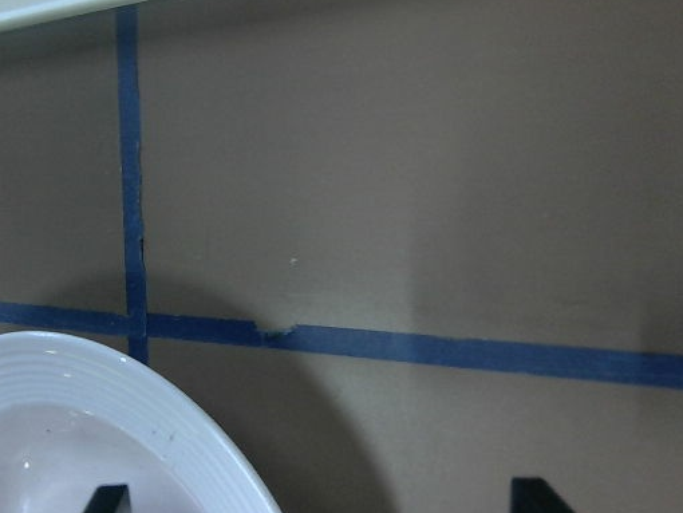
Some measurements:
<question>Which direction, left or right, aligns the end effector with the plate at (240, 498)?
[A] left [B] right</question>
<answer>[A] left</answer>
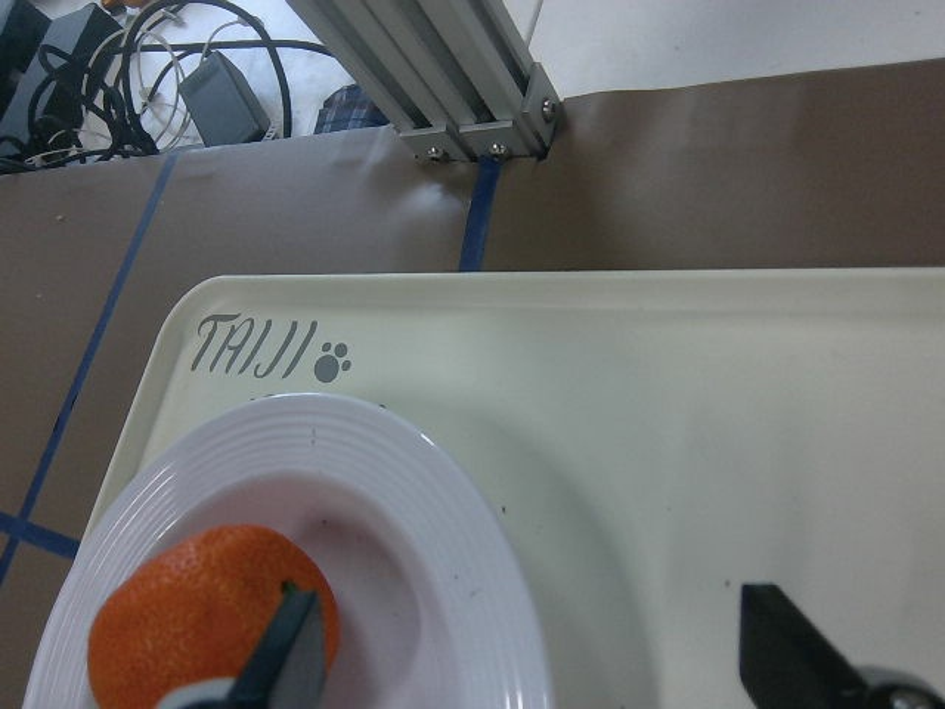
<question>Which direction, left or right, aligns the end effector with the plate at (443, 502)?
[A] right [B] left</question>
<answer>[B] left</answer>
